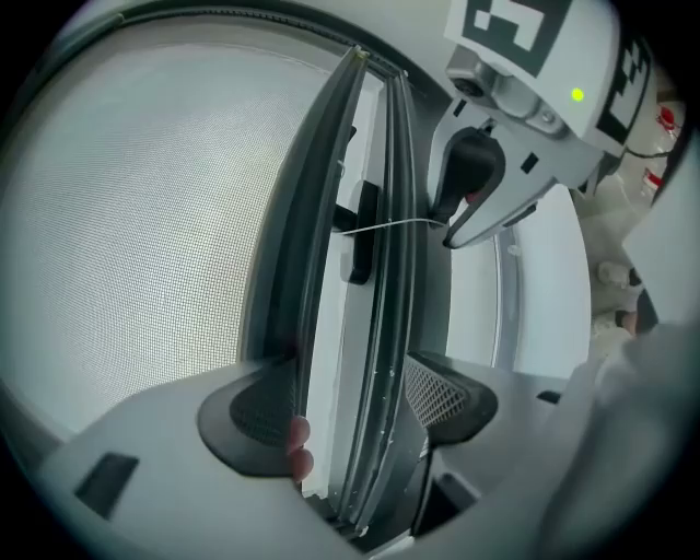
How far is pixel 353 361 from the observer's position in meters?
0.15

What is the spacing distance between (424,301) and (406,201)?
97 millimetres

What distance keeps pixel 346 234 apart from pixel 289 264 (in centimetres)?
7.6

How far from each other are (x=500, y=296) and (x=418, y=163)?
25.23 inches

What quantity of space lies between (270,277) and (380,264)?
93mm

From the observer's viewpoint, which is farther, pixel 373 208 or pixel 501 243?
pixel 501 243

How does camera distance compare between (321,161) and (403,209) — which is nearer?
(321,161)

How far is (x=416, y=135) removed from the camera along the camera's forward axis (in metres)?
0.17

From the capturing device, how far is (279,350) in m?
0.10

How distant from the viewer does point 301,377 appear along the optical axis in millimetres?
105

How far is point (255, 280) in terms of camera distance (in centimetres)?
9.9

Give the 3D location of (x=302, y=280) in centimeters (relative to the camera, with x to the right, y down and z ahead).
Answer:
(-3.2, 0.2, 10.8)

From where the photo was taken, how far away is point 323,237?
11.7 centimetres

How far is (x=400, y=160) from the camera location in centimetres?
16.4

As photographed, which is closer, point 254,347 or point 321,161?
point 254,347

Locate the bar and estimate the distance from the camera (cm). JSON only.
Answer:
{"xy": [329, 220], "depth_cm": 12.2}

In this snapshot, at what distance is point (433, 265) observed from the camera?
0.15m

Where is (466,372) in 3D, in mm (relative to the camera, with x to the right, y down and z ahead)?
(60, 49, 68)
